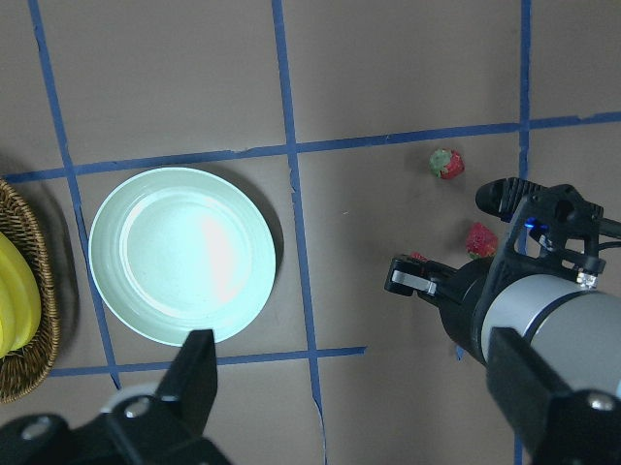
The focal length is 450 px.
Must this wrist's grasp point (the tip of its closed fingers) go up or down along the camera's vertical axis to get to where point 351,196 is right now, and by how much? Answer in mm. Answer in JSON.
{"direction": "up", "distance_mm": 75}

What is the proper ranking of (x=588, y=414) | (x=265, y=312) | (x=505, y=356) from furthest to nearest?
(x=265, y=312)
(x=505, y=356)
(x=588, y=414)

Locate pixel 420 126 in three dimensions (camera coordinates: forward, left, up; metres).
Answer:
(0.464, -0.104, 0.107)

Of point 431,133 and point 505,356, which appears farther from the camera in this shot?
point 431,133

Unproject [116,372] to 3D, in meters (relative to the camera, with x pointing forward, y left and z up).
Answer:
(0.536, 0.238, -0.168)

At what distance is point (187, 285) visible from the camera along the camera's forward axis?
501 mm

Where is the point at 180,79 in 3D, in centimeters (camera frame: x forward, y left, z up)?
(45.8, 13.8, 15.2)

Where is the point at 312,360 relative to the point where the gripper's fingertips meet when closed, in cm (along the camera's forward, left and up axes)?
(36.9, 1.8, -11.3)

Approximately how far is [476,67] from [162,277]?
0.395 m

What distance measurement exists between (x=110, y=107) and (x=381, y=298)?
35.3 cm

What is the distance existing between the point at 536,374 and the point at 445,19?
1.350 feet

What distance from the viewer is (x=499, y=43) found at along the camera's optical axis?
1.457 ft

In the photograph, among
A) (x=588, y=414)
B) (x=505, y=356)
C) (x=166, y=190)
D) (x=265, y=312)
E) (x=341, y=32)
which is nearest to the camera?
(x=588, y=414)

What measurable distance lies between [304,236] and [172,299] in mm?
163

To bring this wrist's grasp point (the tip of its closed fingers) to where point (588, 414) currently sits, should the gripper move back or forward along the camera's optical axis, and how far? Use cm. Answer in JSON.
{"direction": "back", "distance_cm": 6.4}

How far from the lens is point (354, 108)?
1.512 feet

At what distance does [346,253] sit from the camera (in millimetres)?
497

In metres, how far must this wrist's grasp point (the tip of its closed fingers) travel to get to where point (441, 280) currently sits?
0.206

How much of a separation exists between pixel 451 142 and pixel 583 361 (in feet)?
1.001

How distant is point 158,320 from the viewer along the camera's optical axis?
50.5cm

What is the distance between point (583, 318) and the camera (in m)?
0.218

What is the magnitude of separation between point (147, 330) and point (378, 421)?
29.1 cm

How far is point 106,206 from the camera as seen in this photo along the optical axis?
469 mm

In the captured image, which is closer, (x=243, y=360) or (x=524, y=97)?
(x=524, y=97)

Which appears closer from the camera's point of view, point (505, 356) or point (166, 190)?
point (505, 356)

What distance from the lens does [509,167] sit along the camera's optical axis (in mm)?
472

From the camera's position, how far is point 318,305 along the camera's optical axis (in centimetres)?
51.2
